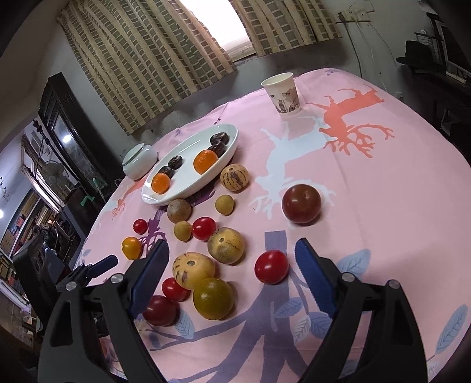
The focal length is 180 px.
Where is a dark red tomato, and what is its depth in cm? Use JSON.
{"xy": [203, 228], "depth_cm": 22.1}
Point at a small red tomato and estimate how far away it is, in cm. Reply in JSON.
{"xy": [272, 266], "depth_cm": 14.0}
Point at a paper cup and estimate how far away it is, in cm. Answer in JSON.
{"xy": [280, 88], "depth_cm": 30.4}
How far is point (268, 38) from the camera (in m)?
0.64
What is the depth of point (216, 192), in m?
0.29
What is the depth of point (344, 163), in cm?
19.1
